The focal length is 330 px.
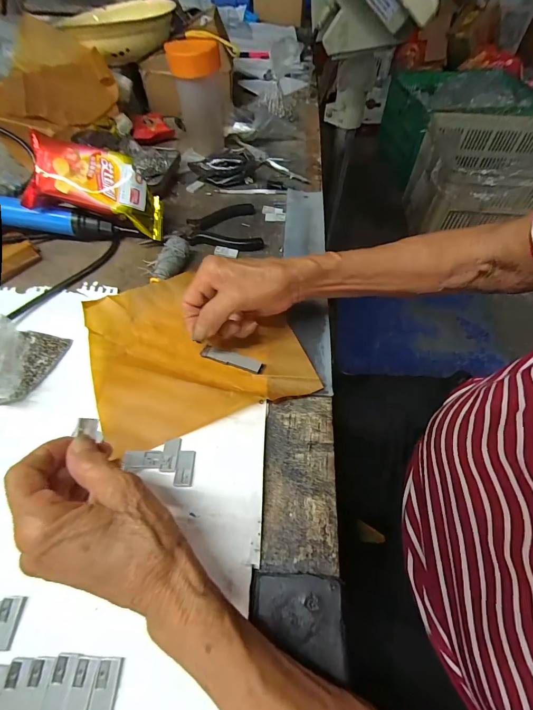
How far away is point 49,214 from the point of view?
1.378ft

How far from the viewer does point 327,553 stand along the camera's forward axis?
0.792ft

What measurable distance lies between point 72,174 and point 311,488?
1.375 feet

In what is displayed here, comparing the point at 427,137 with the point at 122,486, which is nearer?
the point at 122,486

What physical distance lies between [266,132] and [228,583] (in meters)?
0.66

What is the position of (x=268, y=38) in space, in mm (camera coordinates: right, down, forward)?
(8, -1074, 1129)

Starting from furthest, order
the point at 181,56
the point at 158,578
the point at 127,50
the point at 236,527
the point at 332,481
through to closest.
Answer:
the point at 127,50
the point at 181,56
the point at 332,481
the point at 236,527
the point at 158,578

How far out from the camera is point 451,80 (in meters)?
1.85

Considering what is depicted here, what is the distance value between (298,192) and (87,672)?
0.56m

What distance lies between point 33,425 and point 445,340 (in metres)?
1.10

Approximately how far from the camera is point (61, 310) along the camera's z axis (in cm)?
37.2

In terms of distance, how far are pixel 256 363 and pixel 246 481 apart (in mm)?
111

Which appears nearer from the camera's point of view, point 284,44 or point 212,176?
point 212,176

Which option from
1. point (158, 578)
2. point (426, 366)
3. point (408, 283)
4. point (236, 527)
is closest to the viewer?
point (158, 578)

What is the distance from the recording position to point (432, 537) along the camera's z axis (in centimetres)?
27.2

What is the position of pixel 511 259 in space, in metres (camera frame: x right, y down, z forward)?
(0.207, -0.081, 0.281)

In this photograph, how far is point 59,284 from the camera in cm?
39.0

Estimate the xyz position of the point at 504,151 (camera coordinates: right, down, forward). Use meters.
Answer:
(1.103, -0.946, 1.545)

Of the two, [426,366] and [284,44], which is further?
[426,366]

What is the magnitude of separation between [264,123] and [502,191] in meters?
1.08

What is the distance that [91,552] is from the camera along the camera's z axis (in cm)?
16.0

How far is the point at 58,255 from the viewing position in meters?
0.42

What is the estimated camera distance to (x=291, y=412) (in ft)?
1.00
